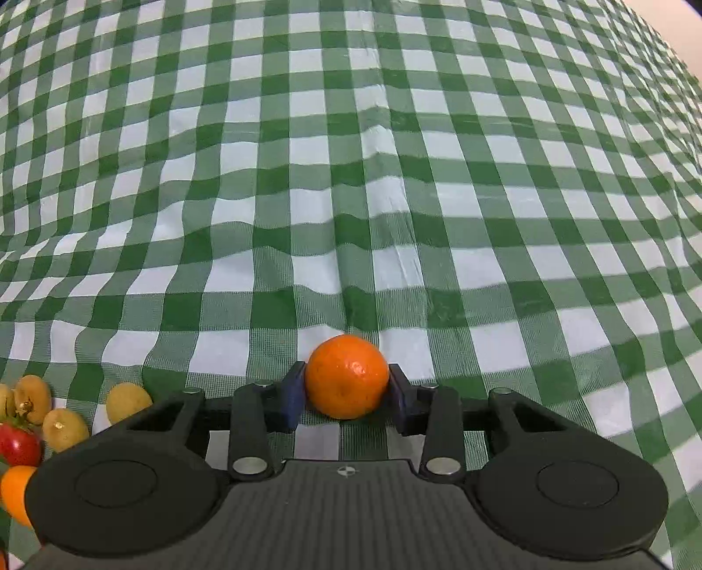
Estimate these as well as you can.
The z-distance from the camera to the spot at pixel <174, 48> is ten inches.
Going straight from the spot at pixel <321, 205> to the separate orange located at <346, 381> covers six inches.
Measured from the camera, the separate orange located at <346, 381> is five inches away.
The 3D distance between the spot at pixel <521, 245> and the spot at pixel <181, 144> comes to twelve inches.
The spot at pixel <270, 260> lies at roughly eight inches from the camera.
